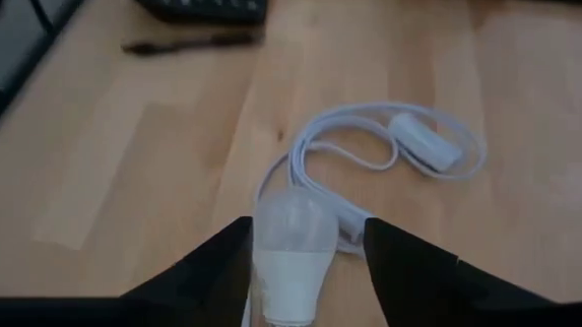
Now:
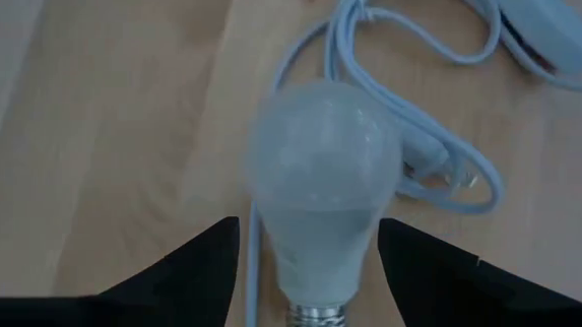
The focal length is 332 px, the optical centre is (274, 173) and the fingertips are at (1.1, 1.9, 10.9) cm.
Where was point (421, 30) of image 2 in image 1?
[347, 153]
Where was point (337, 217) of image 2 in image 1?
[302, 261]
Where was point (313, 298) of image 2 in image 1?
[284, 318]
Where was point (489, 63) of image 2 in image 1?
[395, 168]
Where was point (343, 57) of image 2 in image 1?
[297, 173]
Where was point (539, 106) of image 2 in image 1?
[434, 191]
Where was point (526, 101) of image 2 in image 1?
[424, 189]
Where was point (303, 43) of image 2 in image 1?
[274, 166]
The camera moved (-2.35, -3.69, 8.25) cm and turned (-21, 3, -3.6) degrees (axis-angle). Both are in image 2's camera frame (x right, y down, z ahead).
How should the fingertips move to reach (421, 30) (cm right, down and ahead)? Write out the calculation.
In image 1: (347, 153)
Lens distortion: small
Corrected for the turn = (347, 153) rotated by (21, -3, 3.6) degrees = (340, 28)
Shift in x = 340 - 421 = -81 px
Pixels from centre = 340 - 274 = 66 px
Depth = (focal length * move right - pixels from centre * move ahead) / shift = (332 * (-2.35) - 66 * 8.25) / (-81) = (-780.2 - 544.5) / (-81) = -1324.7 / (-81) = 16.4 cm
Right of the camera = (x - centre x) * depth / focal length = (421 - 274) * 16.4 / 332 = 7.3 cm
Down from the camera = (y - centre y) * depth / focal length = (30 - 173) * 16.4 / 332 = -7.1 cm
From the fingertips = (right, down, depth) - fingertips = (7.3, -7.1, 16.4) - (1.1, 1.9, 10.9) = (6.2, -9.0, 5.5) cm
Between the fingers? no
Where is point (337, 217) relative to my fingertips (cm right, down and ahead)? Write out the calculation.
In image 1: (302, 261)
Lens distortion: small
Corrected for the turn = (302, 261) rotated by (21, -3, 3.6) degrees = (282, 138)
Shift in y = 138 - 217 = -79 px
Pixels from centre = 138 - 173 = -35 px
Depth = (focal length * move down - pixels from centre * move ahead) / shift = (332 * (-3.69) - (-35) * 8.25) / (-79) = (-1225.08 - (-288.75)) / (-79) = -936.33 / (-79) = 11.9 cm
Right of the camera = (x - centre x) * depth / focal length = (337 - 274) * 11.9 / 332 = 2.3 cm
Down from the camera = (y - centre y) * depth / focal length = (217 - 173) * 11.9 / 332 = 1.6 cm
From the fingertips = (right, down, depth) - fingertips = (2.3, 1.6, 11.9) - (1.1, 1.9, 10.9) = (1.2, -0.3, 1.0) cm
Between the fingers? maybe
